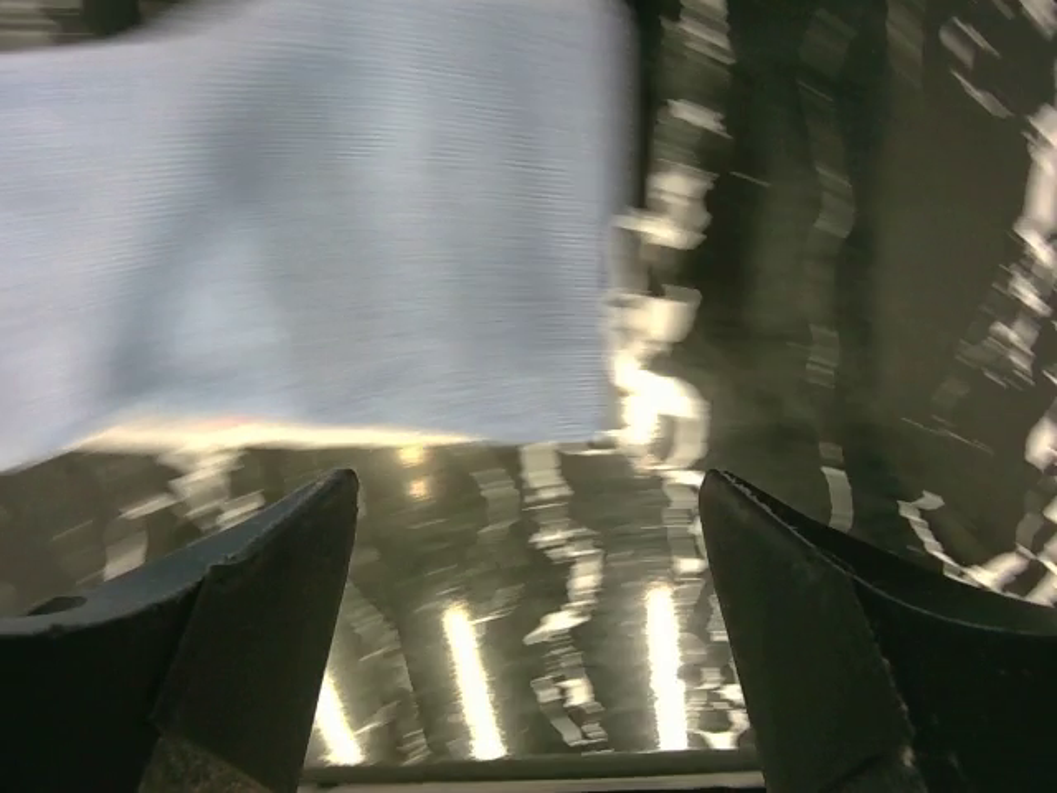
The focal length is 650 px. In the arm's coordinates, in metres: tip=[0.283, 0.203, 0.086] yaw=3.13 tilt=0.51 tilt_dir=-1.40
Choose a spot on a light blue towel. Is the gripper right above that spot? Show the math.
Light blue towel: at (288, 210)
Going straight down, the gripper lands at: (553, 378)
Gap right in the picture ≈ -0.085 m
Gap up in the picture ≈ 0.056 m
Picture right, in the arm's axes = (cos(yaw), sin(yaw)) = (cos(3.13), sin(3.13)) = (-1.000, 0.012)
Picture up, in the arm's axes = (-sin(yaw), cos(yaw)) = (-0.012, -1.000)
Move = gap right × picture right + gap up × picture up = -0.085 × (-1.000, 0.012) + 0.056 × (-0.012, -1.000) = (0.084, -0.057) m
New position = tip + move = (0.283, 0.203) + (0.084, -0.057) = (0.367, 0.146) m
Distance to move = √(0.084² + (-0.057)²) = 0.102 m
Lined up (within 0.02 m)? 0.102 ≥ 0.02, so no
